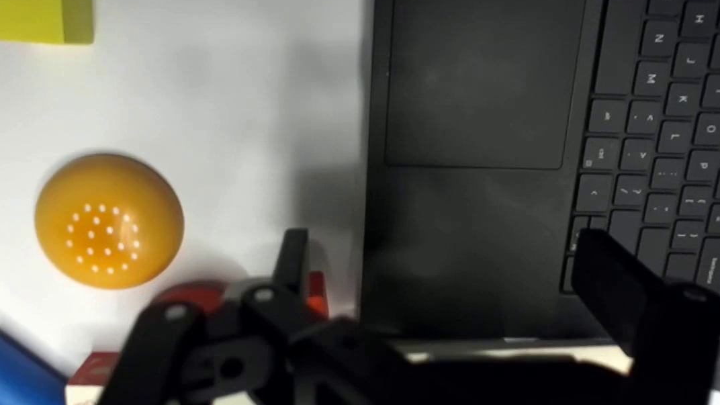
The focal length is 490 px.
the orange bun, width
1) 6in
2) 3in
2
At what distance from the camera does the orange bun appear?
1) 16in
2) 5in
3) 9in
3
